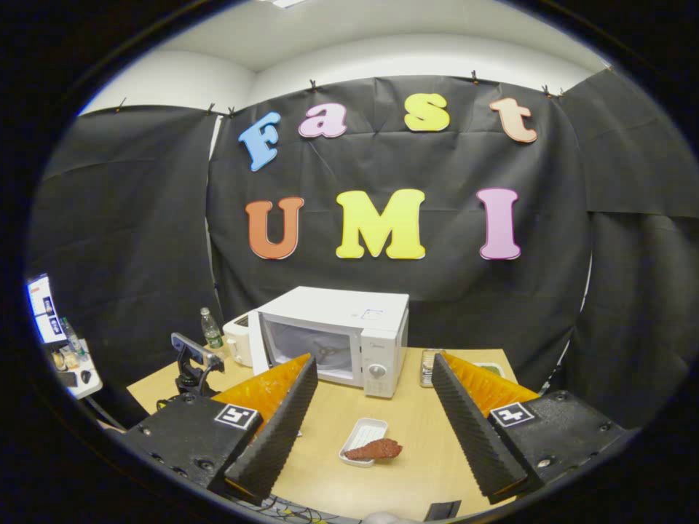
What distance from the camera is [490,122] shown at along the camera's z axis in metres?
0.651

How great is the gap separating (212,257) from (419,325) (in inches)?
45.80

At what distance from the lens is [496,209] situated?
71.1 centimetres

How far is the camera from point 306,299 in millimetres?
746

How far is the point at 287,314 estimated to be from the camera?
623mm

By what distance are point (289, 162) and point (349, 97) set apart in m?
0.469

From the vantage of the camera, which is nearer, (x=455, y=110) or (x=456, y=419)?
(x=456, y=419)

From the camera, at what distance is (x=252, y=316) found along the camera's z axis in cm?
62.8

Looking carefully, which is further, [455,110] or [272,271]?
[272,271]

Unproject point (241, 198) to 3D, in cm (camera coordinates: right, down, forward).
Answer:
(-57.0, -37.8, 107.3)

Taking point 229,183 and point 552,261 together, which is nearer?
point 552,261

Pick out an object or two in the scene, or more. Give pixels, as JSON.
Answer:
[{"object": "microwave", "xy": [343, 334]}, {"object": "pale ceiling", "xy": [369, 17]}, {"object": "desk", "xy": [334, 466]}]

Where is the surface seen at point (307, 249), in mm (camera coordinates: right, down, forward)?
(-182, -63, 986)

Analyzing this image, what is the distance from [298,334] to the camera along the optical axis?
0.700 m

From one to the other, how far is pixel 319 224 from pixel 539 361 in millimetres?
1224

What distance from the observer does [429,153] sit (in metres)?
0.786

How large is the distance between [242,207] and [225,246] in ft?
0.839

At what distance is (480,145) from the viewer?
695 mm
